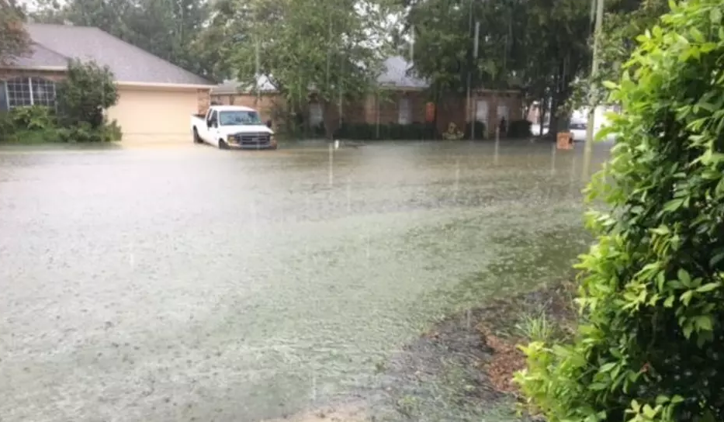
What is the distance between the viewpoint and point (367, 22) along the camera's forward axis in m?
27.9

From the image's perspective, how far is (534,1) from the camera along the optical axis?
91.5 ft

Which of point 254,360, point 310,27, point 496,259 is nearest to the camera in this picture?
point 254,360

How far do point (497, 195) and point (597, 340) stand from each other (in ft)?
35.0

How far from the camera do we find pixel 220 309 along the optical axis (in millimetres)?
5515

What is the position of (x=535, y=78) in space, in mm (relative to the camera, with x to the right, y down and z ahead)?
(8598, -6572, 31471)

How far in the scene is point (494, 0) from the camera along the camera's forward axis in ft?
96.4

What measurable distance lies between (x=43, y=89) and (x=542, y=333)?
89.2 feet

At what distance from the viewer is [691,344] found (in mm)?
2000

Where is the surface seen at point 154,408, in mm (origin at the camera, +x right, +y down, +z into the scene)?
(-1205, 1149, 3706)

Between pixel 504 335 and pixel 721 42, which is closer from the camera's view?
pixel 721 42

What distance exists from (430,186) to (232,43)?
20518mm

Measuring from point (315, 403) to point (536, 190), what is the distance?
34.6ft

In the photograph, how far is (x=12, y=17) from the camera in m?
24.2

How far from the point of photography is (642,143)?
2007mm

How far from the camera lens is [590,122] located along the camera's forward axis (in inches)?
482

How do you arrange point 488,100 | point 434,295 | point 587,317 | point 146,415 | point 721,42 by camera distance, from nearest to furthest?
point 721,42, point 587,317, point 146,415, point 434,295, point 488,100

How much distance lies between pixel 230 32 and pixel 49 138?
9.94m

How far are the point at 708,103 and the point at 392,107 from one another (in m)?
31.5

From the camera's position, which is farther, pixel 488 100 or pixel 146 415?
pixel 488 100

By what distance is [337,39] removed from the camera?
88.6 ft

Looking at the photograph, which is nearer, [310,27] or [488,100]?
[310,27]

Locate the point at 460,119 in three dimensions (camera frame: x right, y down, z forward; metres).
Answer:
(5.25, -4.85, 33.77)
